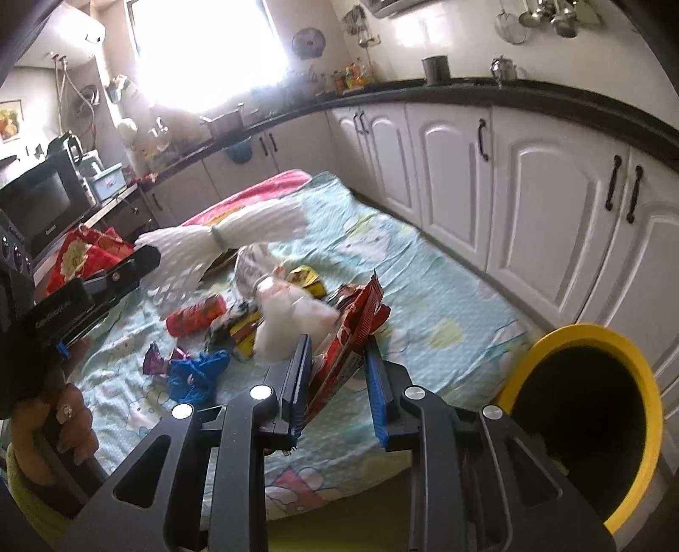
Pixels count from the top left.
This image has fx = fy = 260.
3D distance between point (141, 246) and point (385, 343) = 0.229 m
point (327, 119) range from camera = 1.463 m
nearer the camera, point (483, 309) or point (538, 142) = point (483, 309)
point (385, 343) range from camera = 0.238 m
point (141, 246) vs point (212, 331) nearer = point (141, 246)
